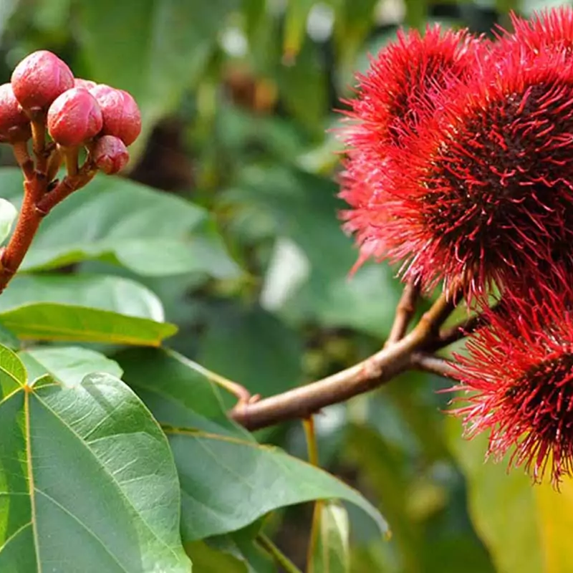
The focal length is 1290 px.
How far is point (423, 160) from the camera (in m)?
0.231
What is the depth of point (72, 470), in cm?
21.6
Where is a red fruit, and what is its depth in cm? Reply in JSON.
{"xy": [516, 175], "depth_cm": 22.2}
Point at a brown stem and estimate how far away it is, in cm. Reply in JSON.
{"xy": [350, 374], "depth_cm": 25.6}
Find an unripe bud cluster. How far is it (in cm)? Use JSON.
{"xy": [64, 110], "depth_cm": 20.3}
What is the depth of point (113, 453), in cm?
21.9
